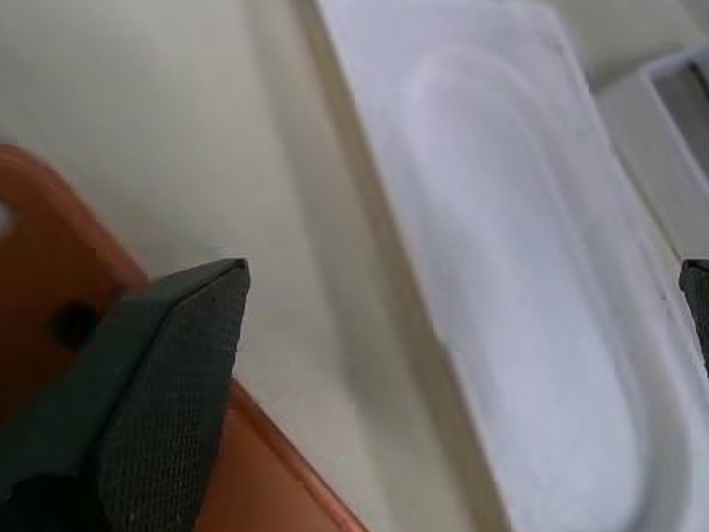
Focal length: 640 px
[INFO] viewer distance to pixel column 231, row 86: 13.7 centimetres
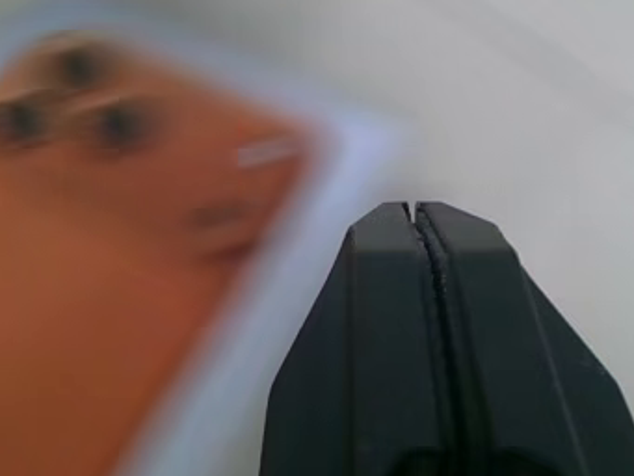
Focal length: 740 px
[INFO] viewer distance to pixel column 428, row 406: 6.2 centimetres
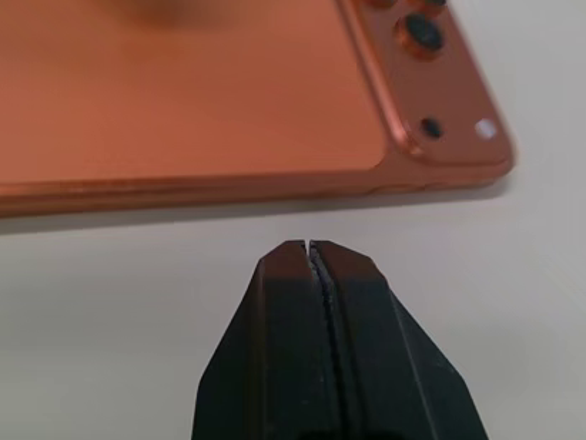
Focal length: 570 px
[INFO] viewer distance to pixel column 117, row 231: 11.4 centimetres
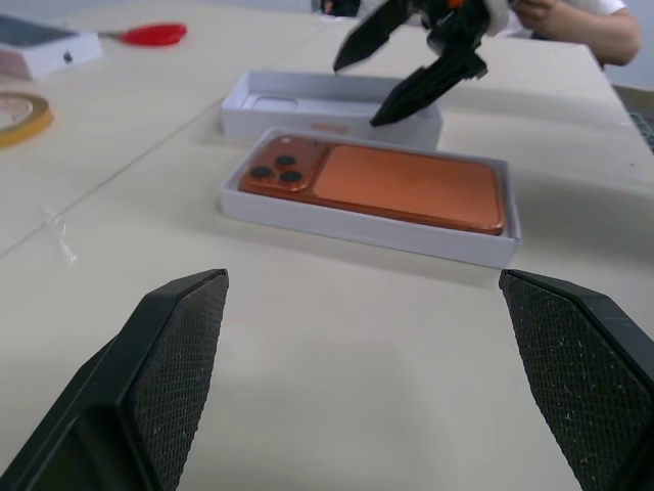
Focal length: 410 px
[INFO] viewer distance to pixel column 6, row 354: 17.0 centimetres
